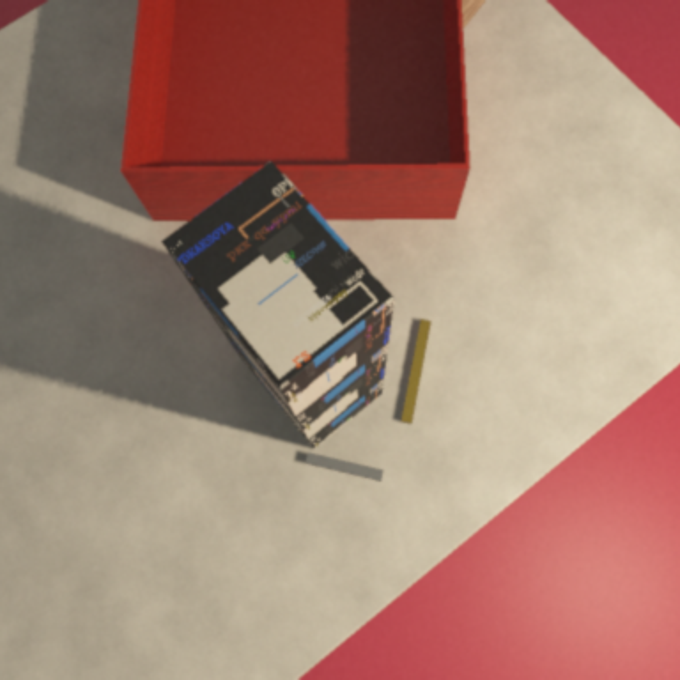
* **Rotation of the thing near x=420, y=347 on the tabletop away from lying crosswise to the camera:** 78 deg
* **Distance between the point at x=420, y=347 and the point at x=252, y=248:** 10.7 inches
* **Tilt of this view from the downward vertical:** 16 deg
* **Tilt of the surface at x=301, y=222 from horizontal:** 0 deg
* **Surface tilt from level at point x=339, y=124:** 0 deg
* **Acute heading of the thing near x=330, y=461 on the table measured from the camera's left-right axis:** 13 deg
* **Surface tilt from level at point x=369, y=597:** 0 deg
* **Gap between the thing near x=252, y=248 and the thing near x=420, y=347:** 0.8 inches
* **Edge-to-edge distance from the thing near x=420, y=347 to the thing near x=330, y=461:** 1.8 inches
